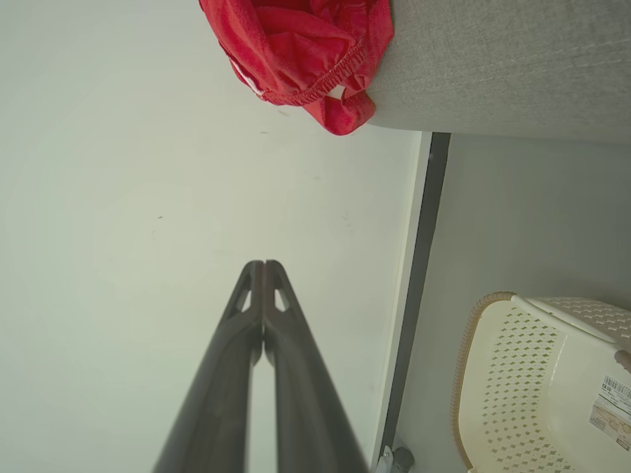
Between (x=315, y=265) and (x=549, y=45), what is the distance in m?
0.588

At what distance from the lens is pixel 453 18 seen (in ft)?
0.637

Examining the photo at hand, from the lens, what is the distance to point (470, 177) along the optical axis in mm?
653

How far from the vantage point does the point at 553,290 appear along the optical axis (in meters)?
0.505

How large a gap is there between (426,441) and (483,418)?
390 mm

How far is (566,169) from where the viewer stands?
1.571 ft

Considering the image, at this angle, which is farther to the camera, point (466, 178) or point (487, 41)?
point (466, 178)

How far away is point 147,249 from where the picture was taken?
618 mm

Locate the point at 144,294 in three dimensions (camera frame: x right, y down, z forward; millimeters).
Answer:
(-367, 124, 650)

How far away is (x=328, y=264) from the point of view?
2.375ft

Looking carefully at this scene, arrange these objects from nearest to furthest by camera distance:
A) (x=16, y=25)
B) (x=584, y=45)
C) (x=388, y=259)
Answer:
(x=584, y=45) < (x=16, y=25) < (x=388, y=259)

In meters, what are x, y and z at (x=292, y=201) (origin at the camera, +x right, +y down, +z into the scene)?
(-0.047, -0.071, 0.653)

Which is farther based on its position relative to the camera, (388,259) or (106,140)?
(388,259)

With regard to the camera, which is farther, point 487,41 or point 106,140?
point 106,140

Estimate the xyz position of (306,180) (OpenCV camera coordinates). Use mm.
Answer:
(-17, -110, 644)

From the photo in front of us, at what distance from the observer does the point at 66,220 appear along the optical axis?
557 millimetres

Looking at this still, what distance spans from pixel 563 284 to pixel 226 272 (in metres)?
0.579

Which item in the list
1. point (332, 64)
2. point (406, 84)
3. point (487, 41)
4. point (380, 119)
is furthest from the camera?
point (380, 119)

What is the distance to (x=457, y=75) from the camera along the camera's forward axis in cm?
21.8

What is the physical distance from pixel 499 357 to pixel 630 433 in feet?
0.549

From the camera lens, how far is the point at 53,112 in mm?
495

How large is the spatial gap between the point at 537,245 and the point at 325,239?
363 millimetres

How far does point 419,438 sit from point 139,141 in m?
0.971
